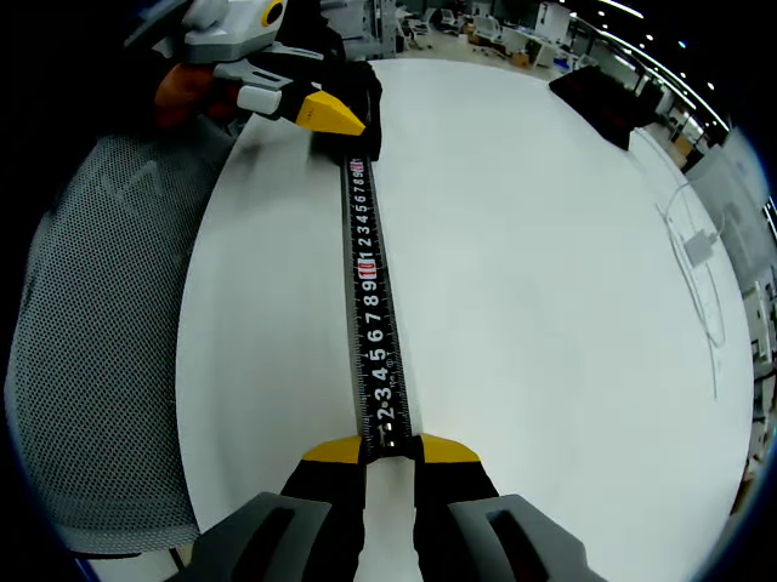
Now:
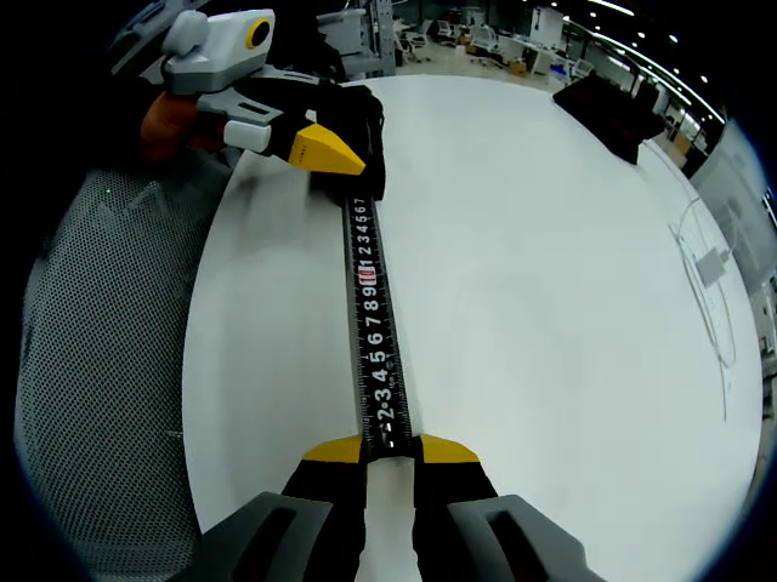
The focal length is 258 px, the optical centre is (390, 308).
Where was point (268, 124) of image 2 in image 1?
[280, 89]
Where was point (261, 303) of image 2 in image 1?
[260, 252]
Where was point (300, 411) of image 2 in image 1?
[291, 352]
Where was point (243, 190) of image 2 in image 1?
[246, 155]
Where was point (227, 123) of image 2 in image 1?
[242, 88]
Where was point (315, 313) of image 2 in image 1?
[311, 259]
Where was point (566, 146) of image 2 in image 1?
[558, 131]
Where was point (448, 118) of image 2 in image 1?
[446, 99]
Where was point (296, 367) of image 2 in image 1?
[290, 309]
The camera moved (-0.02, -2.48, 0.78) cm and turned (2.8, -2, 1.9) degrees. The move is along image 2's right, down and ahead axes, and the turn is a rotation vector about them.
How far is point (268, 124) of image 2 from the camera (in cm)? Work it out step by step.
Same point in image 1: (280, 89)
Lens distortion: too large to triangulate
Depth by eye ≈ 11.9 cm
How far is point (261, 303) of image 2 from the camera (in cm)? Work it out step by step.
Same point in image 1: (260, 252)
Lens distortion: too large to triangulate
Depth by eye ≈ 15.8 cm
